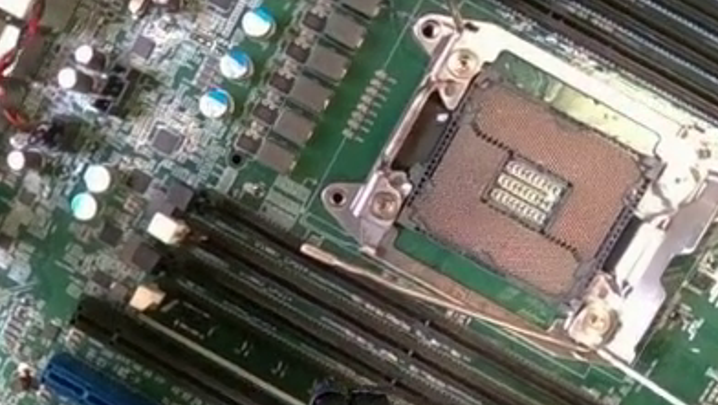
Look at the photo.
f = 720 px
The empty processor socket has a width of 5.8 centimetres.
